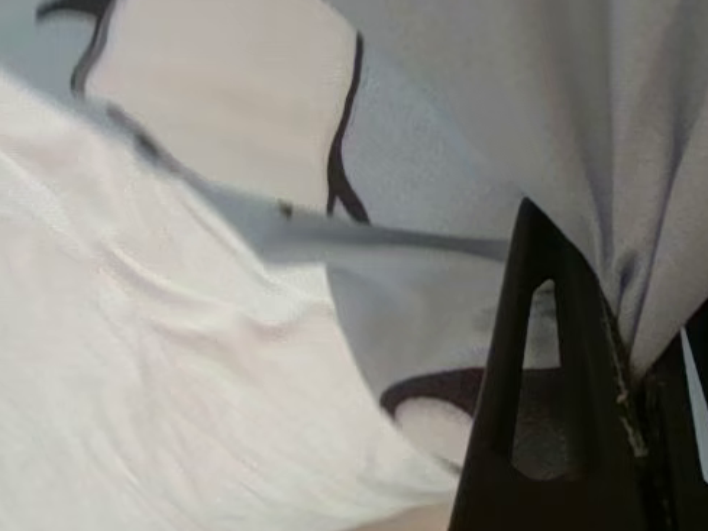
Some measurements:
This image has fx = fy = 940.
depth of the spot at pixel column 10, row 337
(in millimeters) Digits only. 711
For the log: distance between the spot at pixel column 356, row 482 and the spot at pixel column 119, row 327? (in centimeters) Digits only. 18.2
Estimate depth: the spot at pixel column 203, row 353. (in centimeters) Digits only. 60.7
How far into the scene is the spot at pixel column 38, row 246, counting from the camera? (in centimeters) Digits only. 64.2
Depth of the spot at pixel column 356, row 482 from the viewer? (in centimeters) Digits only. 60.7
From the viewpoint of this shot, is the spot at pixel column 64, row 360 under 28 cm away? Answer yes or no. No
